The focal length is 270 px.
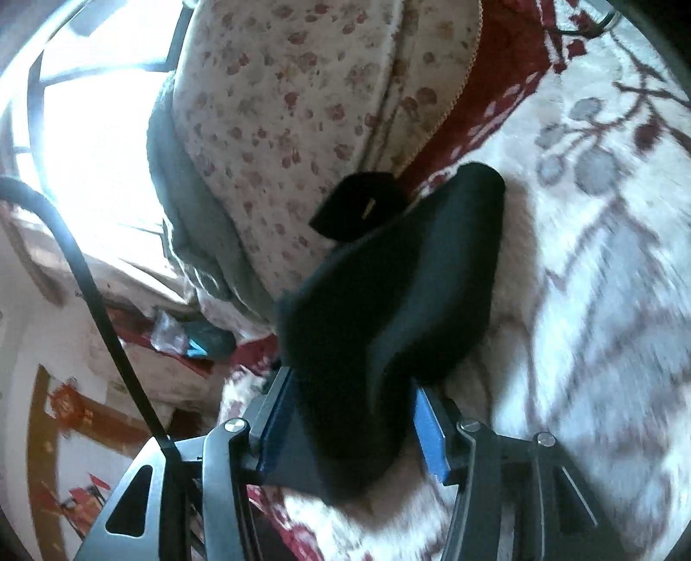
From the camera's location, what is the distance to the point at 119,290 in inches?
40.95

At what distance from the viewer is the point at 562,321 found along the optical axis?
0.241 feet

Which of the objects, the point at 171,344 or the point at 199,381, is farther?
the point at 199,381

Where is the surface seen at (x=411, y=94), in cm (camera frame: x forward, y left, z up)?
(23.7, -7.8, 24.9)

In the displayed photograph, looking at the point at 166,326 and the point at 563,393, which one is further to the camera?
the point at 166,326

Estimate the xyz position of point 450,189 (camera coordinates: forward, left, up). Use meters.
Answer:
(0.144, -0.064, 0.070)

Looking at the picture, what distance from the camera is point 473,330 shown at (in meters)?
0.11

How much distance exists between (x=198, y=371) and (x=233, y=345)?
0.795 feet

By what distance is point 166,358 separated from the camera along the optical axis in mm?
1455

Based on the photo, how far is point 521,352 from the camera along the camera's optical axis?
0.290ft

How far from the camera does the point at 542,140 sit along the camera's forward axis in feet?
0.34

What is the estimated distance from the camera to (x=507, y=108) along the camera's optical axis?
0.14m

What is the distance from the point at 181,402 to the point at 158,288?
1012 millimetres

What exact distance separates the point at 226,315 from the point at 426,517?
96.2cm

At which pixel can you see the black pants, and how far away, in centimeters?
[389,281], 14.9 centimeters

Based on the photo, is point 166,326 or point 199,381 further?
point 199,381

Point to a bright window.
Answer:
[87, 108]

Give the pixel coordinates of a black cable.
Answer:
[99, 302]

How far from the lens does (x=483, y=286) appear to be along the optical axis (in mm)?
110

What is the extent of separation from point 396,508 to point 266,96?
531 mm
